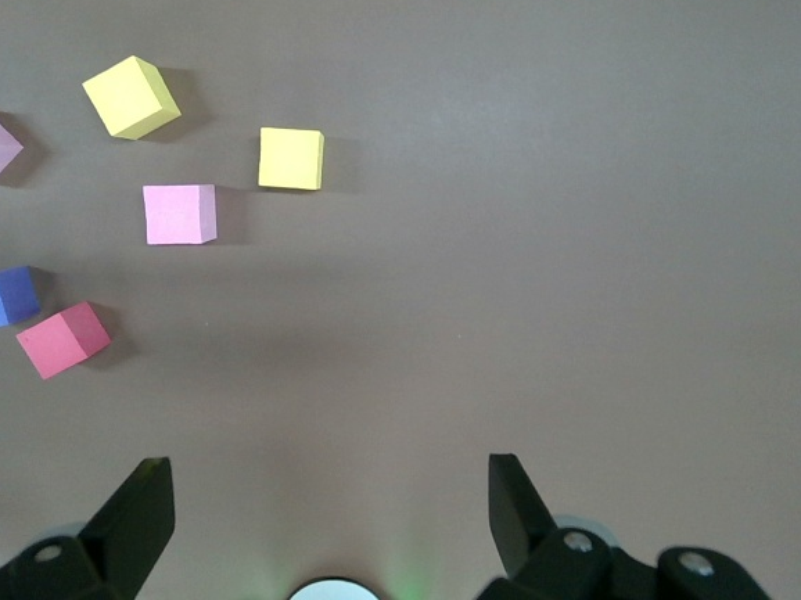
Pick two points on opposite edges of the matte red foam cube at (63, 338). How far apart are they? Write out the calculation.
True size ≈ 5.9 cm
Edges: (51, 316), (77, 364)
Apparent size = sqrt((77 - 51)^2 + (364 - 316)^2) = 55 px
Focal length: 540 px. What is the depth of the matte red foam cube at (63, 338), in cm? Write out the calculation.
Depth = focal length * true size / apparent size = 540 * 5.9 / 55 = 57.9 cm
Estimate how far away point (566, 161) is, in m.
0.612
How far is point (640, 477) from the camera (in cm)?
67.6
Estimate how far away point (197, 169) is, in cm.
62.0
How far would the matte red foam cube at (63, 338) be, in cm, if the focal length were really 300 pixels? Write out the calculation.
Depth = focal length * true size / apparent size = 300 * 5.9 / 55 = 32.2 cm
